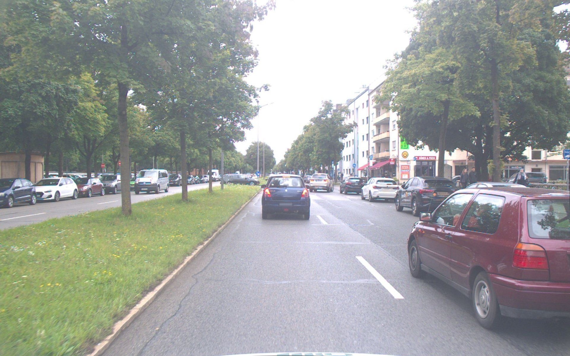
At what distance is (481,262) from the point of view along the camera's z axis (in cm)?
501

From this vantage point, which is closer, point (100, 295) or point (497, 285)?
point (497, 285)

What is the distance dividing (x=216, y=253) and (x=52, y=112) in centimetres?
2250

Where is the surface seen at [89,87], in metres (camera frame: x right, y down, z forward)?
(-15.54, -6.48, 37.21)

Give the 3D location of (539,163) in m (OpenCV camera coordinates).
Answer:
(33.57, -1.45, 64.40)

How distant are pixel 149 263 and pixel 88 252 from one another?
4.21ft

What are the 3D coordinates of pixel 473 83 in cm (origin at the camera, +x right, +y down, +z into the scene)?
(764, -363, 1987)

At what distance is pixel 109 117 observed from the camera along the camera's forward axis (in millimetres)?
43027

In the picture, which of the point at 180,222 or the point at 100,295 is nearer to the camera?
the point at 100,295

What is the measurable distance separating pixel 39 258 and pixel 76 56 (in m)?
6.36

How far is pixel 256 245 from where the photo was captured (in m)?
10.4

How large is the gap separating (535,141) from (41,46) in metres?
48.4

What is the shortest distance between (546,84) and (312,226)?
2430cm

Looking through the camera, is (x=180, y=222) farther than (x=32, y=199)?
No

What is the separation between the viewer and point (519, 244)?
4.42 meters

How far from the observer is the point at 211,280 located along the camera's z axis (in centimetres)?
683

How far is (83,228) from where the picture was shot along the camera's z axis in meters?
10.9

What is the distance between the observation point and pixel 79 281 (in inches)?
213

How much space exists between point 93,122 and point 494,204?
37.2 m

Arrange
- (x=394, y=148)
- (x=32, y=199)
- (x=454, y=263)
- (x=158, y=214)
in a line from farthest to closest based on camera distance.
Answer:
(x=394, y=148)
(x=32, y=199)
(x=158, y=214)
(x=454, y=263)

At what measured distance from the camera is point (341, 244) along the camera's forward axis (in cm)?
1059

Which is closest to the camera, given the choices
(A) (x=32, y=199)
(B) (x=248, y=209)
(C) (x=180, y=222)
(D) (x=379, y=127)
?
(C) (x=180, y=222)

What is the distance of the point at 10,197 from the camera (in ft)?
79.0
